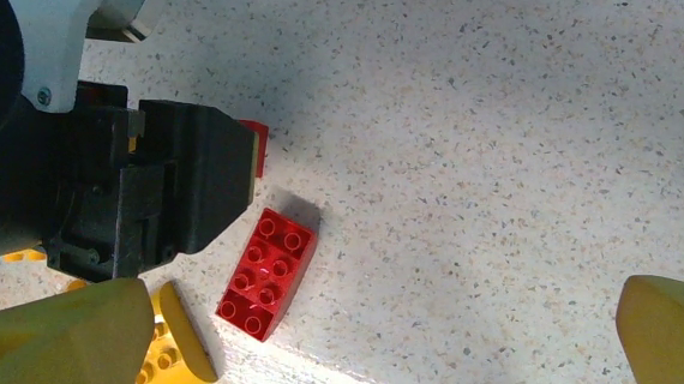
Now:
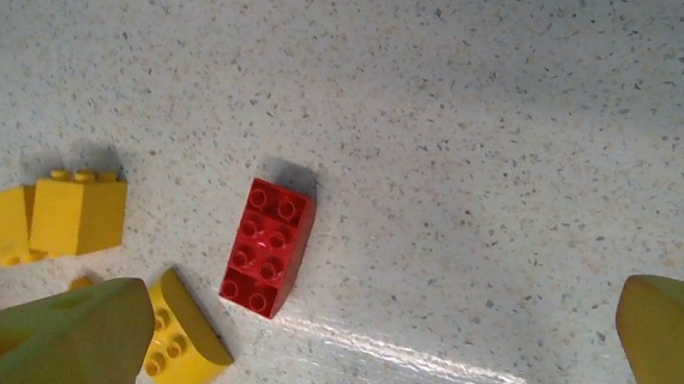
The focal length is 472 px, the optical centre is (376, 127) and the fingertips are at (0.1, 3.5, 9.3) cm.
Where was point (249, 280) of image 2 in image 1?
[247, 302]
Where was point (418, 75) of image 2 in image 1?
[426, 133]
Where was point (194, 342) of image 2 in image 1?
[184, 356]
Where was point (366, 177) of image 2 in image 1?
[367, 219]
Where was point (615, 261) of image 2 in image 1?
[583, 325]
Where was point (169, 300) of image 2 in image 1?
[165, 313]
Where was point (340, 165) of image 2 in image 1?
[344, 205]
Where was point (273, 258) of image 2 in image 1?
[272, 285]
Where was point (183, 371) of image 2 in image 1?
[169, 383]
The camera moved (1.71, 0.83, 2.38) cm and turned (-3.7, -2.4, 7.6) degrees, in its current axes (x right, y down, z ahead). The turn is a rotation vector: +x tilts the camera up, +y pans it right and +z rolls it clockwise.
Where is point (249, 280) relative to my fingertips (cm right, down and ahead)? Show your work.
In image 1: (247, 302)
Lens distortion: small
Without the rotation = (247, 302) rotated by (3.7, 2.4, -7.6) degrees = (292, 280)
Shift in x = 292 - 249 = 43 px
Pixels from centre = 292 - 376 = -84 px
Depth = (focal length * move right - pixels from centre * move ahead) / shift = (472 * 1.71 - (-84) * 2.38) / 43 = (807.12 - (-199.92)) / 43 = 1007.04 / 43 = 23.4 cm
Right of the camera = (x - centre x) * depth / focal length = (249 - 376) * 23.4 / 472 = -6.3 cm
Down from the camera = (y - centre y) * depth / focal length = (280 - 127) * 23.4 / 472 = 7.6 cm
From the fingertips = (right, down, depth) - fingertips = (-6.3, 7.6, 23.4) - (0.1, 3.5, 9.3) = (-6.4, 4.1, 14.1) cm
Between the fingers? no
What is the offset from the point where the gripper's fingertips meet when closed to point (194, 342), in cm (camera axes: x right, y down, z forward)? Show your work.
In image 1: (184, 356)
Lens distortion: small
Without the rotation = (184, 356) rotated by (3.7, 2.4, -7.6) degrees = (240, 337)
Shift in x = 240 - 194 = 46 px
Pixels from centre = 240 - 376 = -136 px
Depth = (focal length * move right - pixels from centre * move ahead) / shift = (472 * 1.71 - (-136) * 2.38) / 46 = (807.12 - (-323.68)) / 46 = 1130.8 / 46 = 24.6 cm
Right of the camera ~ -9.6 cm
Down from the camera ~ 11.4 cm
From the fingertips = (right, down, depth) - fingertips = (-9.6, 11.4, 24.6) - (0.1, 3.5, 9.3) = (-9.7, 7.9, 15.3) cm
Between the fingers? no
